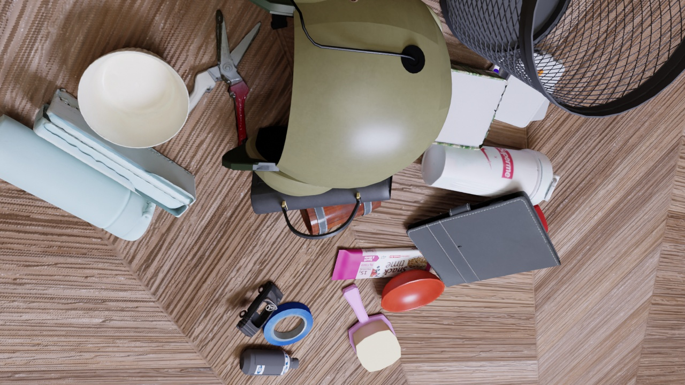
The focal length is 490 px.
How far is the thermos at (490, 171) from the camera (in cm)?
78.9
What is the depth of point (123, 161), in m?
0.57
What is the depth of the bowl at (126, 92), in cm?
56.8
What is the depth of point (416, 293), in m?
0.89
